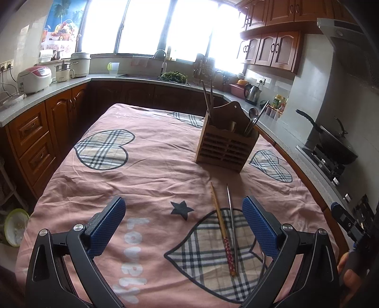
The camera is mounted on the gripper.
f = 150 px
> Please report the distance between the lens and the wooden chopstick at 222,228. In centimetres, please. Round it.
roughly 24 cm
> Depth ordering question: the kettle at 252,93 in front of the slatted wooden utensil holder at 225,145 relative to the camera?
no
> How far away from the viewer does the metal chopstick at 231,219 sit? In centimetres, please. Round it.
roughly 27 cm
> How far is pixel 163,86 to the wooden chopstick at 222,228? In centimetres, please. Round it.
roughly 137 cm
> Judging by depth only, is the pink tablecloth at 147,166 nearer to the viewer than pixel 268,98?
yes
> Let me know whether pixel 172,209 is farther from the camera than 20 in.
no
